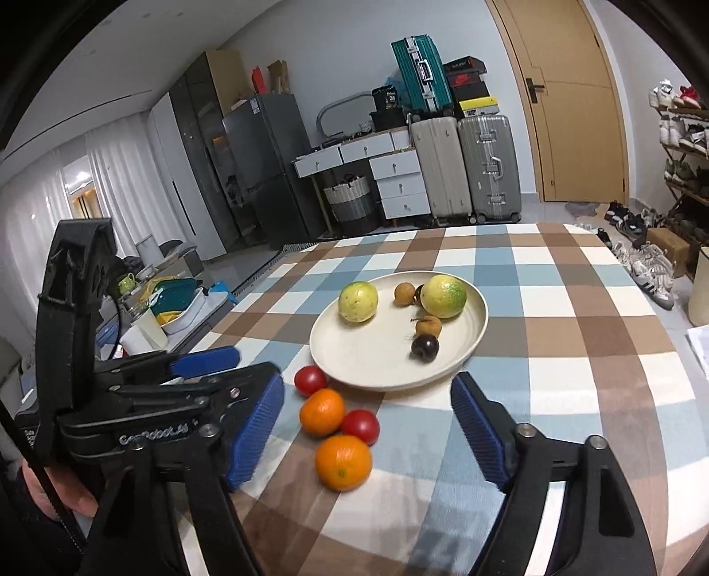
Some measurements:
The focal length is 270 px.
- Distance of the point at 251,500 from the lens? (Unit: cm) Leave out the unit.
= 17.2
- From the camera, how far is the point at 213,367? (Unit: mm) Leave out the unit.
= 190
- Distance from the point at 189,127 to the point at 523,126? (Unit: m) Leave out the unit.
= 3.232
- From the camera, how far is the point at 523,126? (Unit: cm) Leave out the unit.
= 150.9
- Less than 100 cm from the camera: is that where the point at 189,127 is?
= no
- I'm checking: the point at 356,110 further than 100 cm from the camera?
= yes
